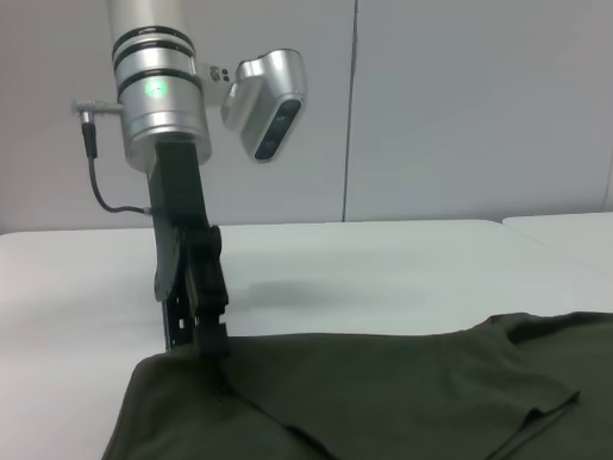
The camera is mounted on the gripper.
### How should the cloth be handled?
Pinch it gently by an edge and lift slowly so it doesn't bunch up.

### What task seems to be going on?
Handling or folding fabric

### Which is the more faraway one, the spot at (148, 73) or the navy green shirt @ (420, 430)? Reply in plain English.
The spot at (148, 73) is farther.

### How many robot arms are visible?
One

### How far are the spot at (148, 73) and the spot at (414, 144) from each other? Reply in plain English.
About 45.8 centimeters, straight-line.

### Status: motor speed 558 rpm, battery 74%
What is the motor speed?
558 rpm

